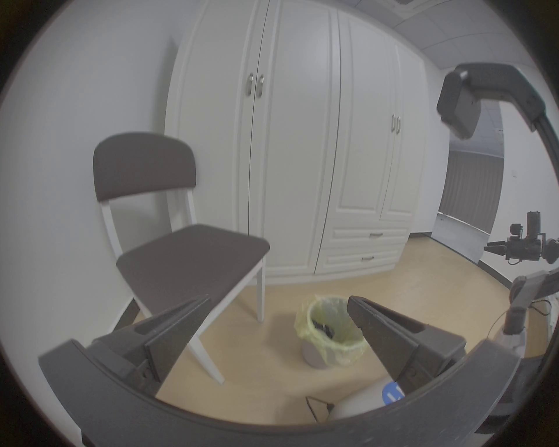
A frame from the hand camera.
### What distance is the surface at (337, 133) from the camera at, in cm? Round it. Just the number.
63

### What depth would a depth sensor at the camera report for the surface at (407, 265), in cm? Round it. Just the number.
114

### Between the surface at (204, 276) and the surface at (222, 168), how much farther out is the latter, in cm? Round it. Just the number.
29

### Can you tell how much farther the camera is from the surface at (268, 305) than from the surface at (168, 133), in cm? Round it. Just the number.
24

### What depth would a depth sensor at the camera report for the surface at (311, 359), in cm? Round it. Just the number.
44

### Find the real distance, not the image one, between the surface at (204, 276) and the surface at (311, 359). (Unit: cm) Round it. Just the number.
50

